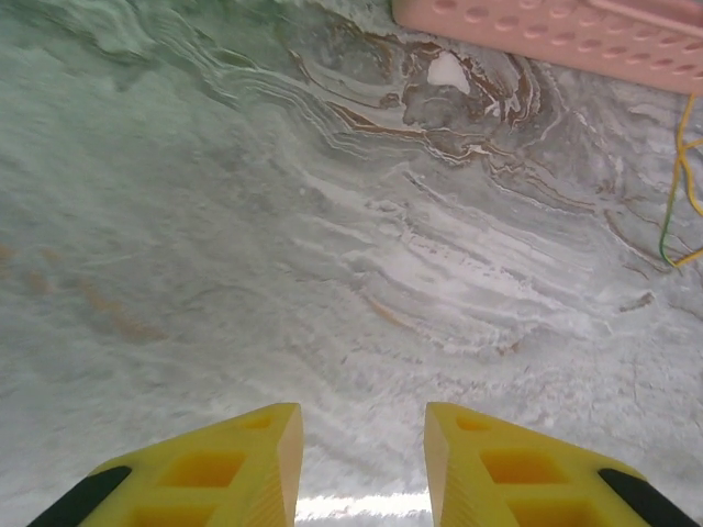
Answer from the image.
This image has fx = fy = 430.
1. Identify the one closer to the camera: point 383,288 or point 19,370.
Should be point 19,370.
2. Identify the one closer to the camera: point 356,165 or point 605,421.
Should be point 356,165.
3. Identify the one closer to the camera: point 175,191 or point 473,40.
Should be point 175,191.
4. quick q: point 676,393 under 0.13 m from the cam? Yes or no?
no
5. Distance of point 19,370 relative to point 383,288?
Close to 0.127 m.
